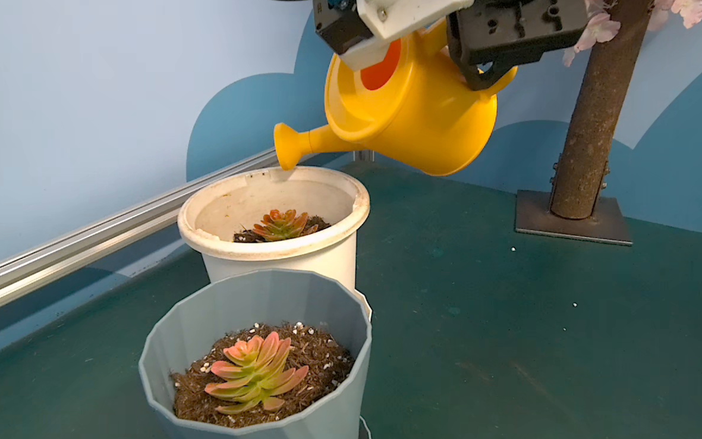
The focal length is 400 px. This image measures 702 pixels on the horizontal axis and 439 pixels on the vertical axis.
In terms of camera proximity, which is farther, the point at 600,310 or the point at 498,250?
the point at 498,250

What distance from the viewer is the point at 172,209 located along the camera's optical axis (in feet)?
1.674

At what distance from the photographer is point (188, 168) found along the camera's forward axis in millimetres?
556

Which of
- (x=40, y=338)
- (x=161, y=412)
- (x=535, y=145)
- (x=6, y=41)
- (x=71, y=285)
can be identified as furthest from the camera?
(x=535, y=145)

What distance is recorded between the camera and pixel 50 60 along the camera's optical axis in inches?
16.32

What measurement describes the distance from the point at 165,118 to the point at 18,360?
0.303 meters

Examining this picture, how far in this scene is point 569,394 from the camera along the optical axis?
1.113ft

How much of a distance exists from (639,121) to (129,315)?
720 millimetres

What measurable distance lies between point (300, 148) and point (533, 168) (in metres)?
0.469

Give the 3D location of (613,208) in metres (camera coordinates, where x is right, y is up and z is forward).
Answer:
(0.390, 0.012, 0.612)

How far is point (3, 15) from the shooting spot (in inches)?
15.00

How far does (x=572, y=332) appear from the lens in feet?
1.328

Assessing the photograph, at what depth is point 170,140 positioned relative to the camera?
0.528 m

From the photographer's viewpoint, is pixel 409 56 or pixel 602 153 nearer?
pixel 409 56

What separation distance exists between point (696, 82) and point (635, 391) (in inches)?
16.46

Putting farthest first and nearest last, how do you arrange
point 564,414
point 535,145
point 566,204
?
point 535,145 > point 566,204 > point 564,414

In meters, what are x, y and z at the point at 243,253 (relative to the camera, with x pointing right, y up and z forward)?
(-0.077, -0.024, 0.281)

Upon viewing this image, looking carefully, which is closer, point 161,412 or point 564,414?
point 161,412

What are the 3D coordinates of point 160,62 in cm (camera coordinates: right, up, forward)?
(-23.3, 17.5, 50.1)

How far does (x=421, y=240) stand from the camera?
558 millimetres

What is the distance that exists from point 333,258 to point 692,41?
552 millimetres

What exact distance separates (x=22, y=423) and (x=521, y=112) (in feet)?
2.445

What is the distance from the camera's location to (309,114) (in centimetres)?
72.3
